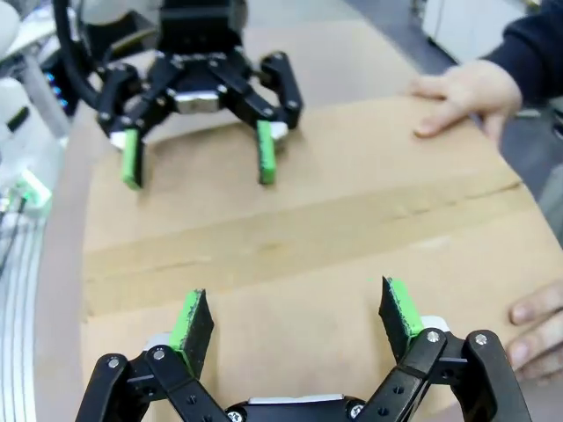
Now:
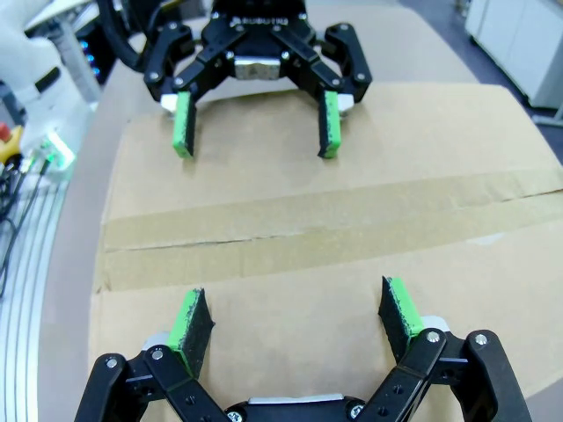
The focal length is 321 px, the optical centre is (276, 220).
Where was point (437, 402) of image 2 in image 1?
hidden
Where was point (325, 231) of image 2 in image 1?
[275, 248]
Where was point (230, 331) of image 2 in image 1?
hidden
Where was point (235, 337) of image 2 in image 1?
hidden
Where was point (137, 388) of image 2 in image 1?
on the gripper
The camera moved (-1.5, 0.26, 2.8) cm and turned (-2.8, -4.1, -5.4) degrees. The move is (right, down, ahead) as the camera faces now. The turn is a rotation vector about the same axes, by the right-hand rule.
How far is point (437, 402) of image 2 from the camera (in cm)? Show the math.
In image 1: hidden, so can't triangulate
Depth by eye ≈ 12.1 cm
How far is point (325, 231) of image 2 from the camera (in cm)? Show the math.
In image 1: (275, 248)
Lens distortion: small
Corrected for the turn = (275, 248) rotated by (2.8, 4.1, 5.4) degrees = (296, 233)
Disparity in x = 296 - 325 = -29 px
Pixels from centre = 296 - 276 = 20 px
Depth = (focal length · move right - pixels from centre · move ahead) / disparity = (321 · (-1.5) - 20 · 2.8) / (-29) = (-481.5 - 56) / (-29) = -537.5 / (-29) = 18.5 cm
